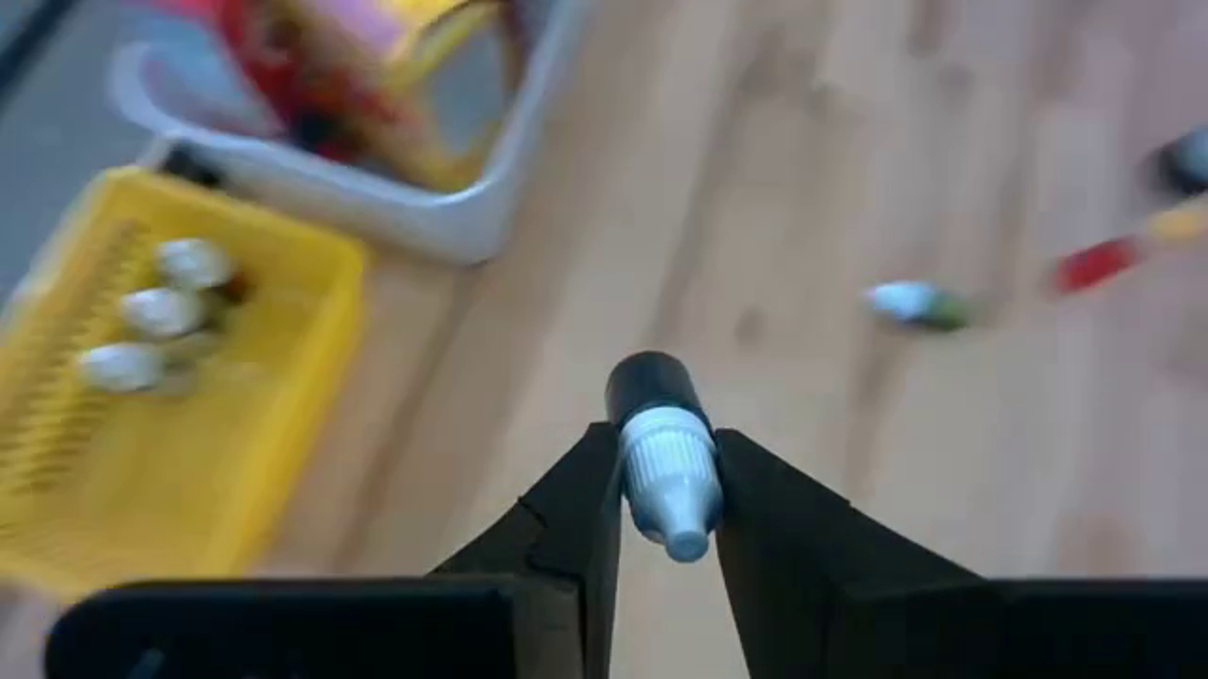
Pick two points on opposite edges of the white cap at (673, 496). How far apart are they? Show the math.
Real span ≈ 2.5 cm
Edge pixels: (665, 406), (679, 560)
Span in pixels = √((679 − 665)² + (560 − 406)²) = 155 px
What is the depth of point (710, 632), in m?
0.27
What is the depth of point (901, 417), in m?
0.30
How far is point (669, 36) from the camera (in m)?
0.35
